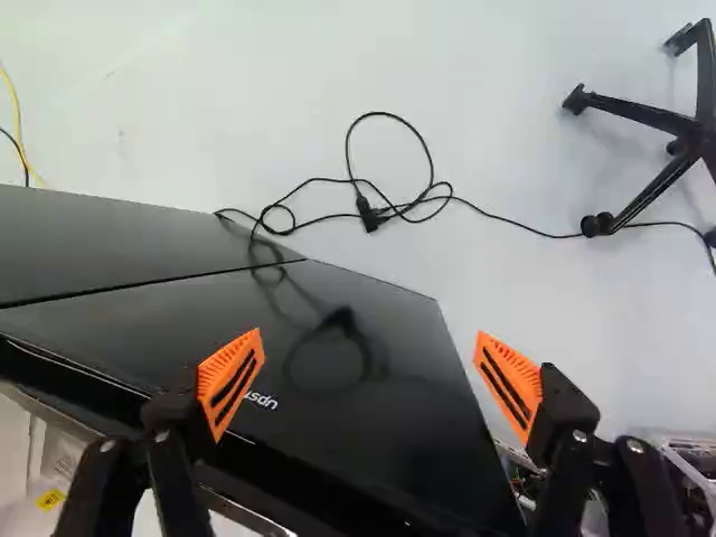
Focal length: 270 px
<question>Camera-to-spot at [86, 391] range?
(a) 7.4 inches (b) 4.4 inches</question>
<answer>a</answer>
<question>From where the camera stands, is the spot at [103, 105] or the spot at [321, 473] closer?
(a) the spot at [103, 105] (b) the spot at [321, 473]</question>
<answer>b</answer>
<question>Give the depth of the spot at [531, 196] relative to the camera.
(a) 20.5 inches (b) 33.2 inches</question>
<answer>b</answer>
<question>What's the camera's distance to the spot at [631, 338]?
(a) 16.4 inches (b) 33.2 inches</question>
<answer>b</answer>
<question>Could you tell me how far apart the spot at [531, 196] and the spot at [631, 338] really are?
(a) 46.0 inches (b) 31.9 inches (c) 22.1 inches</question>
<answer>c</answer>
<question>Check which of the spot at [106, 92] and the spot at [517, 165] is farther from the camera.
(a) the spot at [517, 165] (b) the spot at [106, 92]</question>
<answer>b</answer>
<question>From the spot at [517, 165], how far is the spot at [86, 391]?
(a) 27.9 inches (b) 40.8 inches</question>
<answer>b</answer>
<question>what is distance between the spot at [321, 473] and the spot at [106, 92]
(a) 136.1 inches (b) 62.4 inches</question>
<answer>b</answer>
